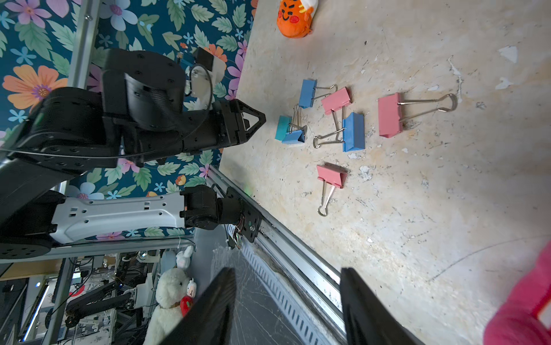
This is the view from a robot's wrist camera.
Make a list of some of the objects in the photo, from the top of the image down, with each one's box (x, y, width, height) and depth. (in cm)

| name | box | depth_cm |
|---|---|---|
| orange plush toy | [277, 0, 41, 38] | 40.0 |
| blue binder clip | [298, 79, 39, 30] | 38.6 |
| pink binder clip | [321, 87, 30, 28] | 31.8 |
| pink binder clip | [378, 93, 79, 45] | 24.9 |
| bright pink object | [378, 93, 24, 45] | 25.1 |
| blue binder clip | [282, 105, 25, 40] | 38.9 |
| blue binder clip | [343, 112, 22, 40] | 28.3 |
| blue binder clip | [275, 116, 17, 25] | 43.1 |
| pink binder clip | [317, 163, 30, 54] | 30.6 |
| bright pink object | [317, 165, 30, 24] | 31.2 |
| white plush bunny | [176, 246, 17, 23] | 74.8 |
| white teddy bear | [143, 268, 47, 77] | 66.2 |

